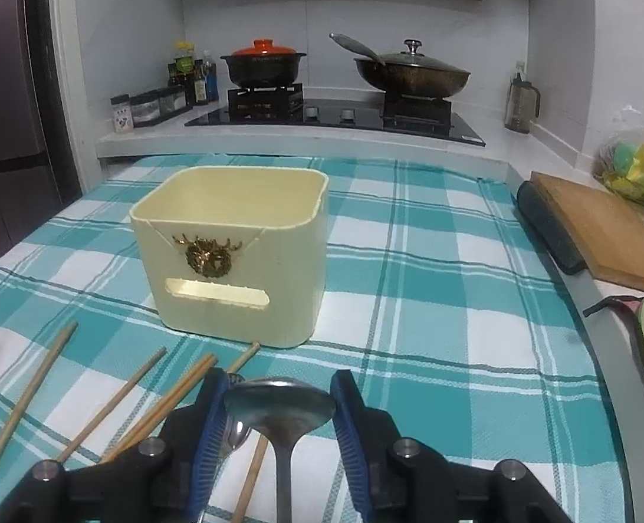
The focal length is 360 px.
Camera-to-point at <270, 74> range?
35.7 inches.
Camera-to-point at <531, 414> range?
10.1 inches.
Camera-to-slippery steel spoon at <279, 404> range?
4.1 inches.
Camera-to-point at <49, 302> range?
13.9 inches.
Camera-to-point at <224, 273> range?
11.1 inches.
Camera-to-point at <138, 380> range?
10.9 inches.
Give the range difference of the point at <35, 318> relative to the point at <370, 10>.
-27.0 inches.
